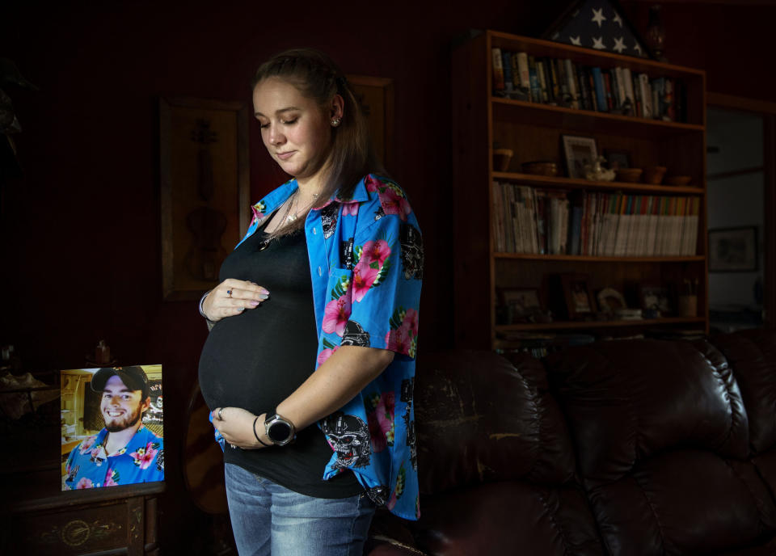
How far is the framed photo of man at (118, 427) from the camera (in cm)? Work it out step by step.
Edge pixels: (112, 366), (112, 486)
Physical size ≈ 27.9 cm
Size in the image = 486 - 366 = 120 px
Focal length ≈ 660 px
Depth = focal length · physical size / size in the image = 660 · 27.9 / 120 = 153.4 cm
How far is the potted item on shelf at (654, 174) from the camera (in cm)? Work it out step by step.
Edge pixels: (642, 174), (665, 174)
Physical size ≈ 11.5 cm
Size in the image = 665 - 642 = 23 px
Depth = focal length · physical size / size in the image = 660 · 11.5 / 23 = 330.0 cm
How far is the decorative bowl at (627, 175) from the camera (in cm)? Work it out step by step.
Edge pixels: (615, 172), (642, 172)
Physical size ≈ 13.3 cm
Size in the image = 642 - 615 = 27 px
Depth = focal length · physical size / size in the image = 660 · 13.3 / 27 = 325.1 cm
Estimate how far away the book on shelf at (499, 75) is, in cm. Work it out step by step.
Edge pixels: (496, 47), (499, 96)
Physical size ≈ 21.1 cm
Size in the image = √((499 - 496)² + (96 - 47)²) = 49 px
Depth = focal length · physical size / size in the image = 660 · 21.1 / 49 = 284.2 cm
